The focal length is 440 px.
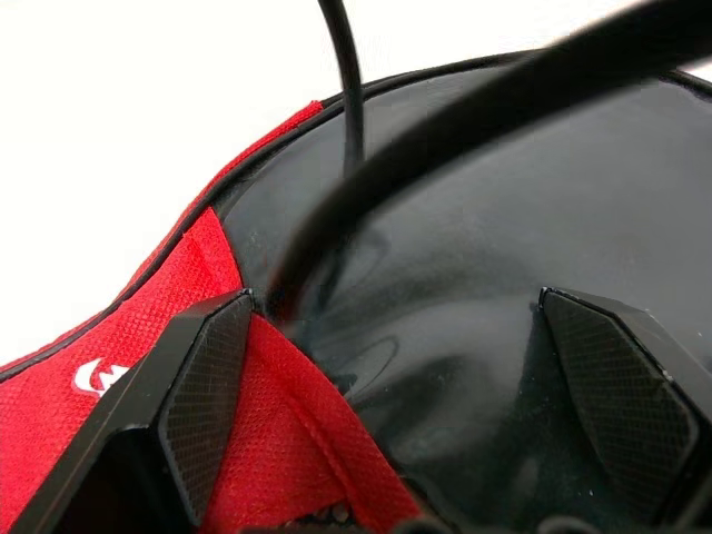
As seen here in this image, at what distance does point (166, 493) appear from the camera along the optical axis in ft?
0.207

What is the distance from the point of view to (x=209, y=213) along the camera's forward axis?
11.5 centimetres

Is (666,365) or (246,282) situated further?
(246,282)

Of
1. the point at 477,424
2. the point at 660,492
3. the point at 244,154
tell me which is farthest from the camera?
the point at 244,154

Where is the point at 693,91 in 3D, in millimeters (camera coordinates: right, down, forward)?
(88, -45, 110)

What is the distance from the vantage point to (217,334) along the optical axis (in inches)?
3.29

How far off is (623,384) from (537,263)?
1.67 inches

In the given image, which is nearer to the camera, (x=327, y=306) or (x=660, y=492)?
(x=660, y=492)

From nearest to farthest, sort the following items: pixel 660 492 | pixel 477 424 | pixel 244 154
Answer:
pixel 660 492 → pixel 477 424 → pixel 244 154

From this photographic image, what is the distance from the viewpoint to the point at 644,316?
0.077 m

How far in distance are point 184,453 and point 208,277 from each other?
1.93 inches

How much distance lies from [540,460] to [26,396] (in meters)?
0.112

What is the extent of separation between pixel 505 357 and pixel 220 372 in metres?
0.060

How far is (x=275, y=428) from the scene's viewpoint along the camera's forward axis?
87 millimetres

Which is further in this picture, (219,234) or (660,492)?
(219,234)

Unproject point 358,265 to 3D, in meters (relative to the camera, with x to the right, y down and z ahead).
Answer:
(0.002, 0.000, 0.104)

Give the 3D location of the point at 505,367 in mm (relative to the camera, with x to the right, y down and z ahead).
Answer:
(34, 22, 94)

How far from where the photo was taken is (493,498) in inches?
3.16

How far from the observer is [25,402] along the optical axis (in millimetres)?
98

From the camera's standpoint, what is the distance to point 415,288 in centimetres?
10.1

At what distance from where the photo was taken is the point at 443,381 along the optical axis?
9.3 cm

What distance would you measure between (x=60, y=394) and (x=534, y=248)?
115 mm
